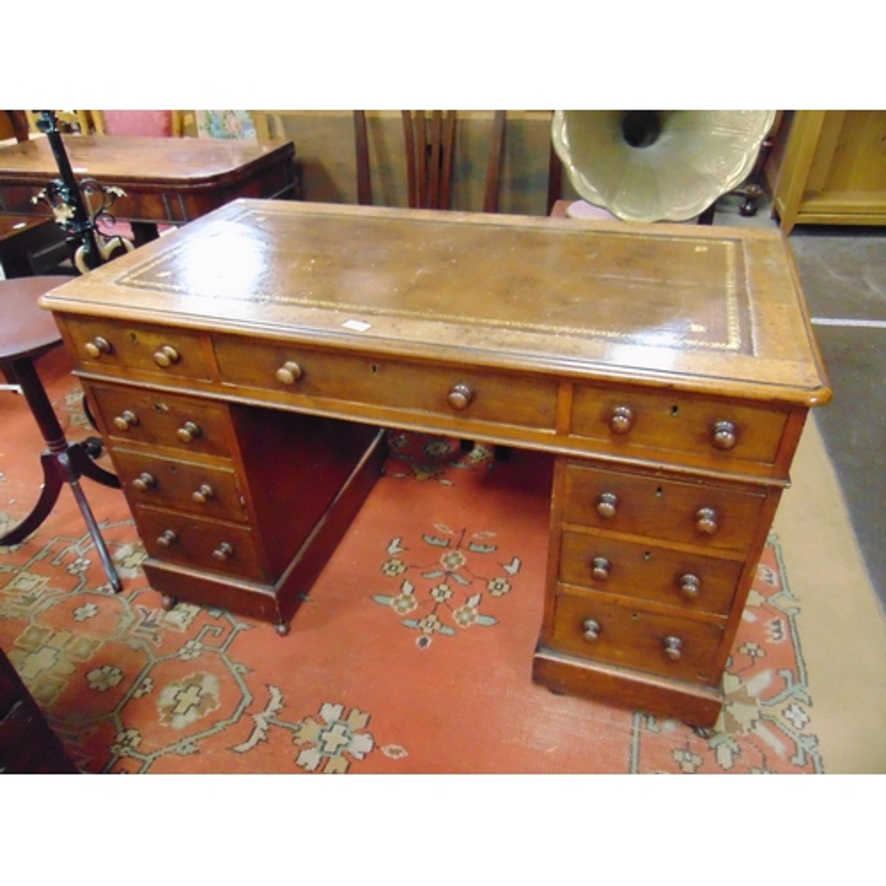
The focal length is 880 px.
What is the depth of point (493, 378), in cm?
144.8
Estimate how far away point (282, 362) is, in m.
1.552
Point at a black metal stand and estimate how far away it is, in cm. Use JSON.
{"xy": [78, 204], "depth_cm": 205.3}
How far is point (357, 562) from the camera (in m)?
2.127
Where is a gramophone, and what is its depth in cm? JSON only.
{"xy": [658, 158], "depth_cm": 219.4}
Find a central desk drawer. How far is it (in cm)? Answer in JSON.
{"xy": [388, 383], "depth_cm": 151.1}
